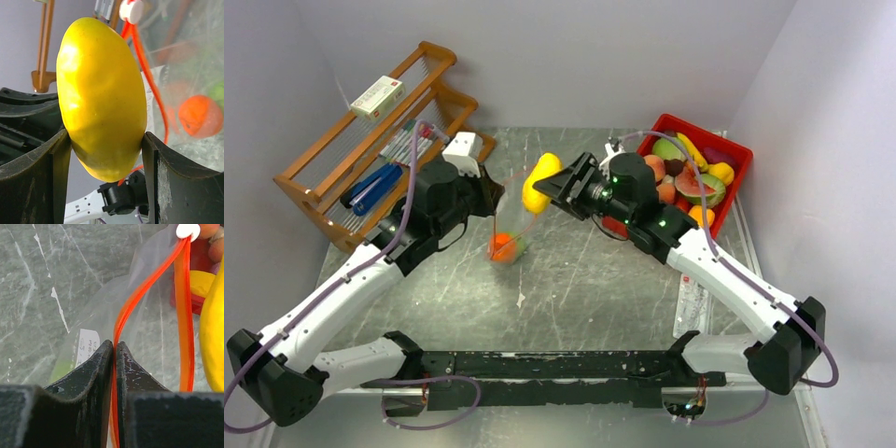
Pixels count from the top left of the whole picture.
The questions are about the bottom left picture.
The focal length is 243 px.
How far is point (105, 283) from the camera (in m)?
0.48
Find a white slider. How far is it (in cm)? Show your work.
Location: (187, 229)
Edges: (177, 226), (199, 232)
Span in the image = sqrt((199 - 177)^2 + (232 - 226)^2) = 23 px
Actual span ≈ 1.7 cm
Distance = focal length * actual span / span in the image = 243 * 1.7 / 23 = 18.0 cm
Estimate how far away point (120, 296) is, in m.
0.48
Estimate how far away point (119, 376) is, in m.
0.09
